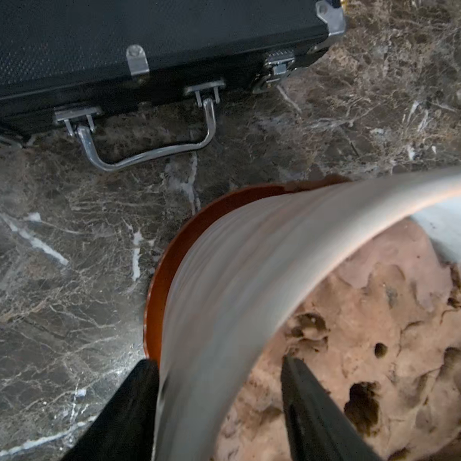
- how much distance between gripper fingers and the flat black case located at (x=57, y=51)
- Around 17.9 centimeters
